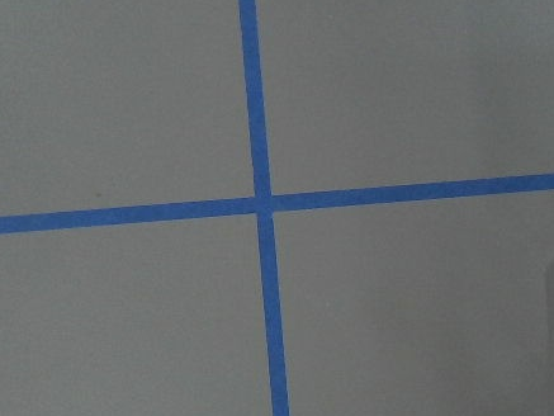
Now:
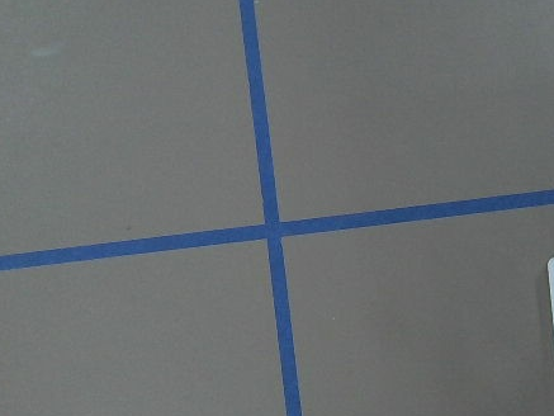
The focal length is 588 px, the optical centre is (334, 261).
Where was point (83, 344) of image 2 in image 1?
[43, 324]
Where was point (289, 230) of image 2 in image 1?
[282, 204]
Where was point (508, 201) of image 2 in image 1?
[522, 183]
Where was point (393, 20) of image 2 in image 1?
out of view
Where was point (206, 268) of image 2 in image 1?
[186, 243]
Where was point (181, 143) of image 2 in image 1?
[161, 101]
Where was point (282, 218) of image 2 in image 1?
[273, 191]
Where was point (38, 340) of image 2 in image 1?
out of view
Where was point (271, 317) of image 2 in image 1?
[259, 301]
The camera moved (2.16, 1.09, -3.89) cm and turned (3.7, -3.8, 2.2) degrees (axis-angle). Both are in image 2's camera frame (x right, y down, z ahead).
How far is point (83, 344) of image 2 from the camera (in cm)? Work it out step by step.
In image 1: (43, 324)
Lens distortion: small
With the camera's turn undone = (43, 324) rotated by (-3.7, 3.8, -2.2) degrees = (91, 370)
Parallax in y = 370 − 344 = 26 px
Pixels from centre = 370 − 261 = 109 px
Depth = (focal length × move down − pixels from centre × move ahead) ÷ parallax = (588 × 1.09 − 109 × (-3.89)) ÷ 26 = (640.92 − (-424.01)) ÷ 26 = 1064.93 ÷ 26 = 41.0 cm
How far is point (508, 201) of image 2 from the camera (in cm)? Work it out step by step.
In image 1: (522, 183)
Lens distortion: small
With the camera's turn undone = (522, 183) rotated by (-3.7, 3.8, -2.2) degrees = (562, 212)
Parallax in x = 562 − 508 = 54 px
Pixels from centre = 562 − 334 = 228 px
Depth = (focal length × move right − pixels from centre × move ahead) ÷ parallax = (588 × 2.16 − 228 × (-3.89)) ÷ 54 = (1270.08 − (-886.92)) ÷ 54 = 2157 ÷ 54 = 39.9 cm
